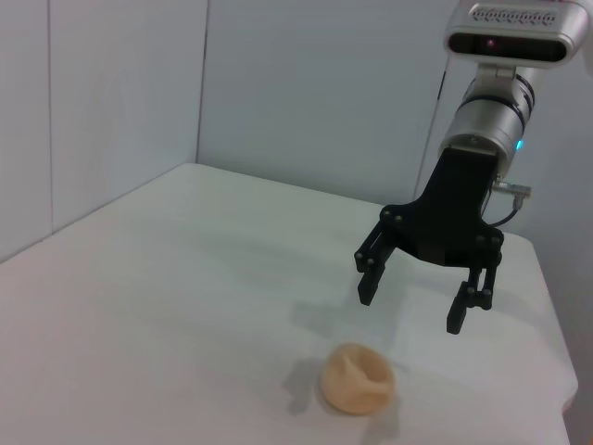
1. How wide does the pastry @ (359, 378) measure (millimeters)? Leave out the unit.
62
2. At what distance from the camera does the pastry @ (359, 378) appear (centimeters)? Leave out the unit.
45.1
